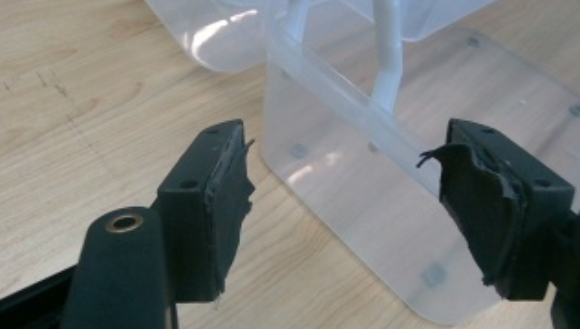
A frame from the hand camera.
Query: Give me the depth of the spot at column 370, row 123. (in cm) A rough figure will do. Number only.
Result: 17
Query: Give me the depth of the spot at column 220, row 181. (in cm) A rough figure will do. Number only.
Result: 8
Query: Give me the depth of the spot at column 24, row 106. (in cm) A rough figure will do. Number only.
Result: 27
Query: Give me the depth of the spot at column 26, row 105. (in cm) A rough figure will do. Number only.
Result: 27
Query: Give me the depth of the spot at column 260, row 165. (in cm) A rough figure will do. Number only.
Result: 27
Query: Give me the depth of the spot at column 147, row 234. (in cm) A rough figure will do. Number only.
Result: 7
